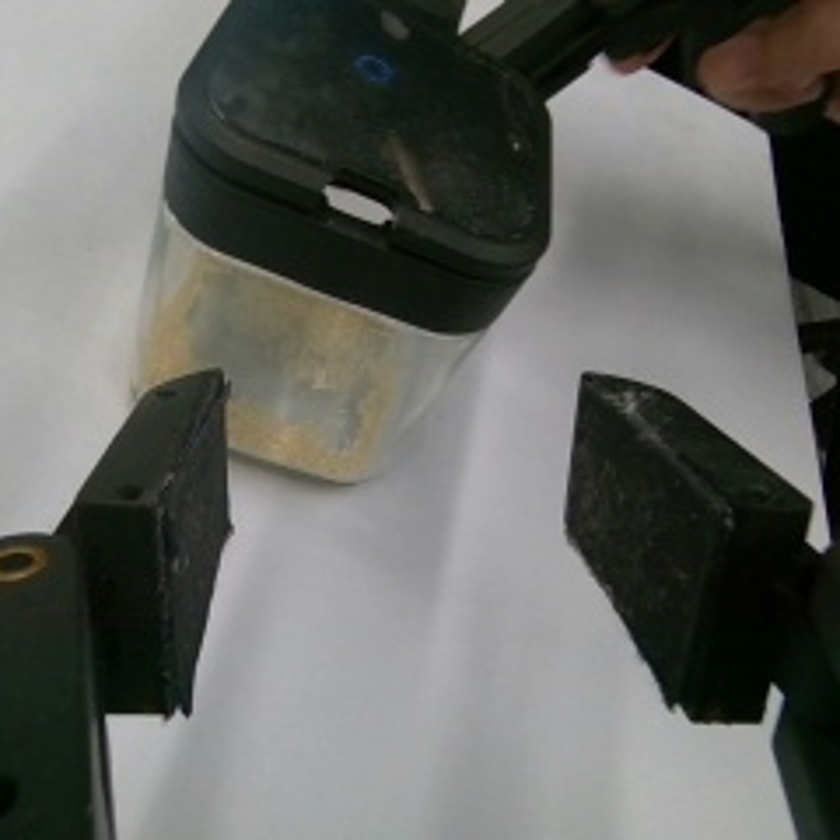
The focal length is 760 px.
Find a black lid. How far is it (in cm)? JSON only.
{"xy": [337, 96], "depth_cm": 14.7}
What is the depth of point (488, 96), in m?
0.165
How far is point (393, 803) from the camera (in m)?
0.164
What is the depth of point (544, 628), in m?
0.201
